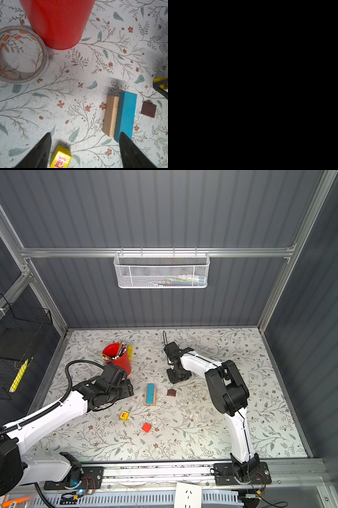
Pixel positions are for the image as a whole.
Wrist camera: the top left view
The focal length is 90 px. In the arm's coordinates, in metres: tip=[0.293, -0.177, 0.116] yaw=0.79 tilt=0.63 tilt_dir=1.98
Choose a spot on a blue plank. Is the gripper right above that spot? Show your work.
Blue plank: at (125, 115)
Spot straight below the gripper: (70, 116)
Error right in the picture ≈ 0.098 m
Error up in the picture ≈ 0.005 m
Picture right, in the arm's axes = (cos(yaw), sin(yaw)) = (cos(0.79), sin(0.79)) = (0.704, 0.710)
Picture up, in the arm's axes = (-sin(yaw), cos(yaw)) = (-0.710, 0.704)
Move = error right · picture right + error up · picture up = 0.098 · (0.704, 0.710) + 0.005 · (-0.710, 0.704) = (0.065, 0.073) m
New position = tip + move = (0.293, -0.177) + (0.065, 0.073) = (0.358, -0.104) m
Distance to move = √(0.065² + 0.073²) = 0.098 m
Lined up (within 0.02 m)? 0.098 ≥ 0.02, so no
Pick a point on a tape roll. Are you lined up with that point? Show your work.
Tape roll: at (15, 55)
Spot straight below the gripper: (70, 116)
Error right in the picture ≈ -0.103 m
Error up in the picture ≈ 0.110 m
Picture right, in the arm's axes = (cos(yaw), sin(yaw)) = (cos(0.79), sin(0.79)) = (0.704, 0.710)
Picture up, in the arm's axes = (-sin(yaw), cos(yaw)) = (-0.710, 0.704)
Move = error right · picture right + error up · picture up = -0.103 · (0.704, 0.710) + 0.110 · (-0.710, 0.704) = (-0.151, 0.004) m
New position = tip + move = (0.293, -0.177) + (-0.151, 0.004) = (0.142, -0.173) m
Distance to move = √((-0.151)² + 0.004²) = 0.151 m
Lined up (within 0.02 m)? 0.151 ≥ 0.02, so no
